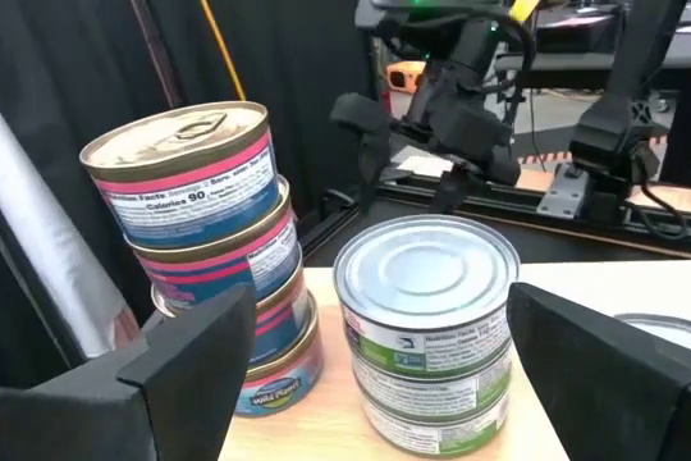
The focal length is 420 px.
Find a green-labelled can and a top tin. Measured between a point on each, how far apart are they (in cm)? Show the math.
Green-labelled can: at (449, 439), depth: about 20.4 cm
Top tin: at (428, 269), depth: about 20.2 cm
Gap in the image plane: about 8.5 cm
Depth gap = 20.4 - 20.2 = 0.2 cm
Total distance = sqrt(gap in the image plane^2 + depth gap^2) = sqrt(8.5^2 + 0.2^2) = 8.5 cm
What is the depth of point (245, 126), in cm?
20.3
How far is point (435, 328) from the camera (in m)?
0.167
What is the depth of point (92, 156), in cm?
18.6
